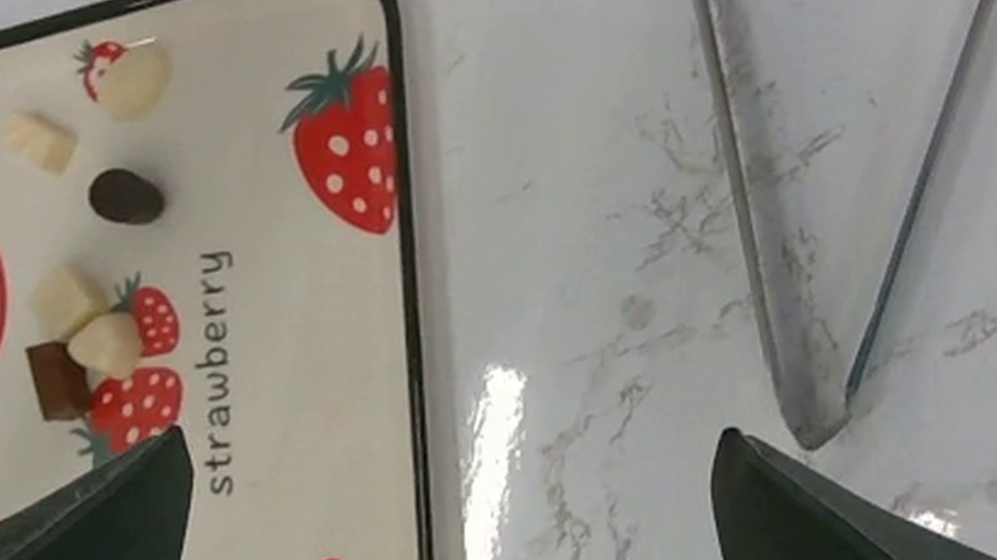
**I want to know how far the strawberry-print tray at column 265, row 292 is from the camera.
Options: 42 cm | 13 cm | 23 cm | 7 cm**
42 cm

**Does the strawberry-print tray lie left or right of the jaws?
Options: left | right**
left

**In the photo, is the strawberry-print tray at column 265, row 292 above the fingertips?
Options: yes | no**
yes

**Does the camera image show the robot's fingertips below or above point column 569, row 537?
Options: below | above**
above

